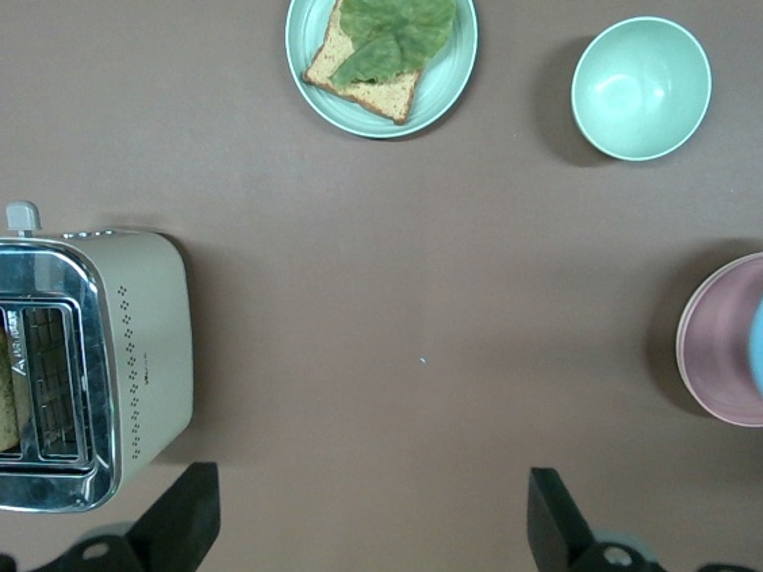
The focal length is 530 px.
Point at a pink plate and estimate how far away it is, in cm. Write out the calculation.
Pixel: (720, 308)
Edge pixels: (727, 420), (740, 259)
Size in pixels = √((740 - 727)² + (420 - 259)²) = 162 px
True size ≈ 18.2 cm
Distance from the camera = focal length × true size / size in pixels = 530 × 18.2 / 162 = 59.5 cm
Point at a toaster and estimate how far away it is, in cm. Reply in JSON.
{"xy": [88, 304], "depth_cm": 43.9}
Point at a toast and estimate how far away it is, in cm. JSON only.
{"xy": [390, 99], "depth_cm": 54.6}
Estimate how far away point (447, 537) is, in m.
0.655
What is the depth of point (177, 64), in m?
0.568
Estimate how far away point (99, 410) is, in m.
0.460
